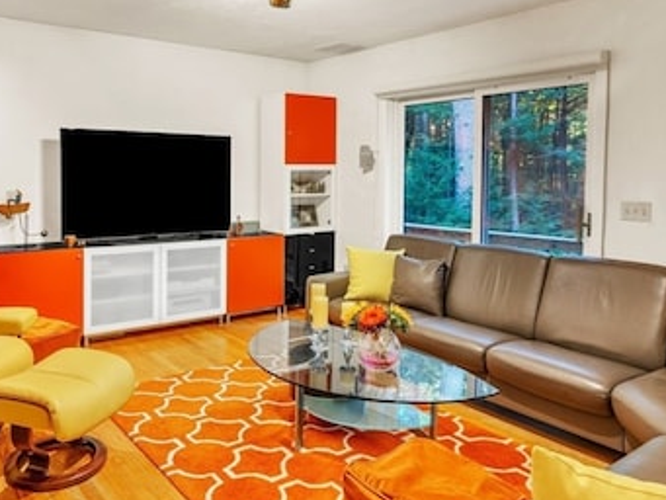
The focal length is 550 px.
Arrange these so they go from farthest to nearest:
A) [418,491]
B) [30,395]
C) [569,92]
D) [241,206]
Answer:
1. [241,206]
2. [569,92]
3. [30,395]
4. [418,491]

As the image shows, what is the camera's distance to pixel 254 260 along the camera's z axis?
16.1 feet

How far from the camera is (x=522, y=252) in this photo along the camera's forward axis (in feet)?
11.9

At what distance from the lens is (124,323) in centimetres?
427

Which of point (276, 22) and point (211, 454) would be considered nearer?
point (211, 454)

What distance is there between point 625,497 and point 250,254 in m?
4.00

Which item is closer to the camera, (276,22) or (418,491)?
(418,491)

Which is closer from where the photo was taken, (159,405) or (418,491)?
(418,491)

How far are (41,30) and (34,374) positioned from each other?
2.91m

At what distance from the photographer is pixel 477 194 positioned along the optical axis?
4.52m

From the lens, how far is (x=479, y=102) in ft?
14.5

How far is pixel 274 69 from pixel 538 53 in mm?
2562

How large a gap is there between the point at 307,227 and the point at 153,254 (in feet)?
5.37

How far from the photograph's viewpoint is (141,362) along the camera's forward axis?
12.5ft

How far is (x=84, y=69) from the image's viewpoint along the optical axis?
4.19 m

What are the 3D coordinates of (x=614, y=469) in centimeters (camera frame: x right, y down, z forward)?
(89, 69, 199)

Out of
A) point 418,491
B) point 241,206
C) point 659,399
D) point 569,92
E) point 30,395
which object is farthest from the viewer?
point 241,206

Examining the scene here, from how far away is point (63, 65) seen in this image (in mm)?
4074

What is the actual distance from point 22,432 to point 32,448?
0.09 metres

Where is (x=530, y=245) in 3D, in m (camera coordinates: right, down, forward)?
(1.43, -0.06, 4.33)

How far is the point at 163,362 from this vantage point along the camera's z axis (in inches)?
150

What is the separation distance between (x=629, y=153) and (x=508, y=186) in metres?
0.93

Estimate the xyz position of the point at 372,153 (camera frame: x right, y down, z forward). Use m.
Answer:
(0.34, -0.92, 5.16)
